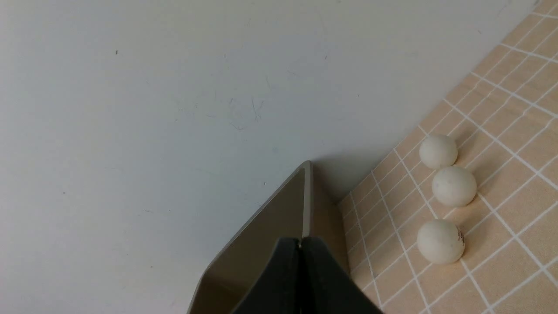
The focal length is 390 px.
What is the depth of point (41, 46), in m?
0.55
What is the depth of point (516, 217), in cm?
32.8
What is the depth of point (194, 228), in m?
0.68
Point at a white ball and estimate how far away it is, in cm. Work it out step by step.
Position in the image: (440, 240)
Edge pixels: (440, 219), (440, 264)
Apparent span = 264 − 219 = 45 px
Physical span ≈ 3.9 cm
Distance from the camera = focal length × physical span ÷ apparent span = 390 × 3.9 ÷ 45 = 33.8 cm
